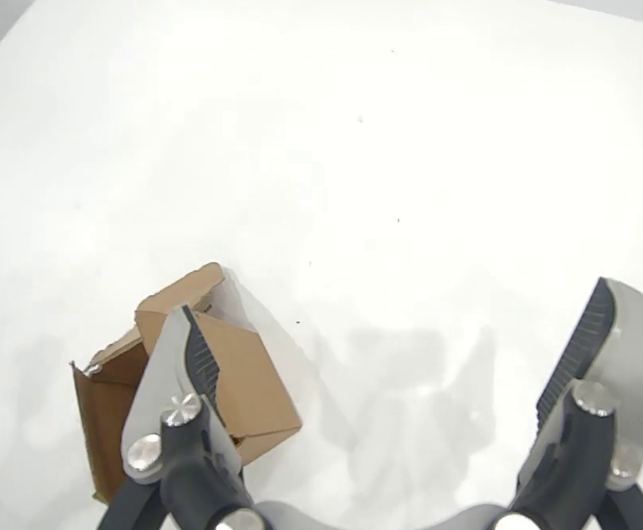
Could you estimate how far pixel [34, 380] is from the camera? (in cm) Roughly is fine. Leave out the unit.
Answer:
33
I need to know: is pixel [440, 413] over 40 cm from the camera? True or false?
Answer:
False.
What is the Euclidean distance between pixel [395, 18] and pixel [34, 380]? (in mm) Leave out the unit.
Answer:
461
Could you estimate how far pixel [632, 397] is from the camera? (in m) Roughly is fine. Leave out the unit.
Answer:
0.07
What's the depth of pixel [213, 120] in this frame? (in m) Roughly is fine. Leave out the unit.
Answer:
0.38
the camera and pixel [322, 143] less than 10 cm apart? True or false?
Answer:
False.
